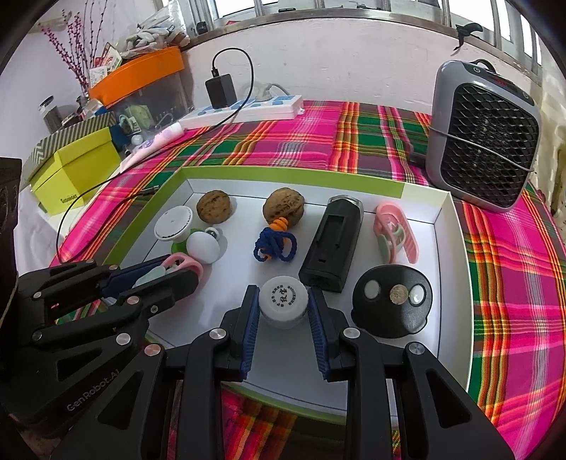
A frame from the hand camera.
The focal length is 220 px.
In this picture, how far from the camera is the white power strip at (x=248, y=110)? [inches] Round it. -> 13
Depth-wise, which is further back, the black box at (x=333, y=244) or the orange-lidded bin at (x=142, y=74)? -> orange-lidded bin
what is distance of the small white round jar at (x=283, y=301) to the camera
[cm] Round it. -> 11
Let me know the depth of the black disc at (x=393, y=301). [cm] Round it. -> 10
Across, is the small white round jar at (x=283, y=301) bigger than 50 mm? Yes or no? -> No
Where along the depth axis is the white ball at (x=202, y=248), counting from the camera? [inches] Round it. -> 6
